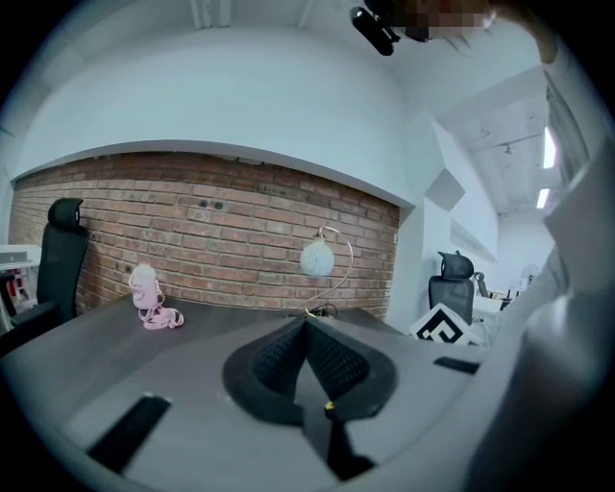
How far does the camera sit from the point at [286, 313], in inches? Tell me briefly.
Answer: In camera coordinates, the point at [286, 313] has a depth of 24.6 inches.
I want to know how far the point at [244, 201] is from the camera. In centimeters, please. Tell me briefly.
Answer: The camera is separated from the point at [244, 201] by 61.2 centimeters.
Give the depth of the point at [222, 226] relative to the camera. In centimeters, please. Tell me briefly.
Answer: The point at [222, 226] has a depth from the camera of 58.3 centimeters.
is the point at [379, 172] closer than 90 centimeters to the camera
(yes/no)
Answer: Yes.
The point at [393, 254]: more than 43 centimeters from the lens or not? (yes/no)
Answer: Yes.
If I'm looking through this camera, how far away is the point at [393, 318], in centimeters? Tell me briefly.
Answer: The camera is separated from the point at [393, 318] by 82.6 centimeters.
